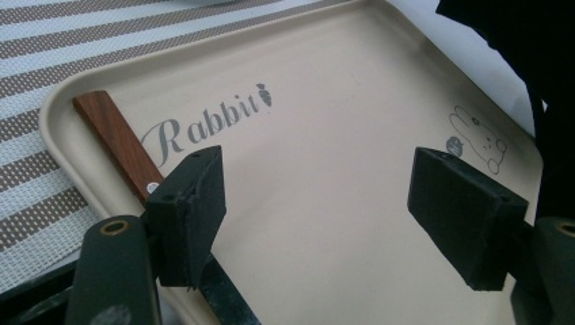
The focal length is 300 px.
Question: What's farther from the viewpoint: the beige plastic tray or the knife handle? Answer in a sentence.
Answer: Of the beige plastic tray and the knife handle, the one farther from the camera is the beige plastic tray.

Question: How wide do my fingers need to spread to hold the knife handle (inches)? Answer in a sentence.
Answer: Side to side, the width of the knife handle is about 0.6 inches.

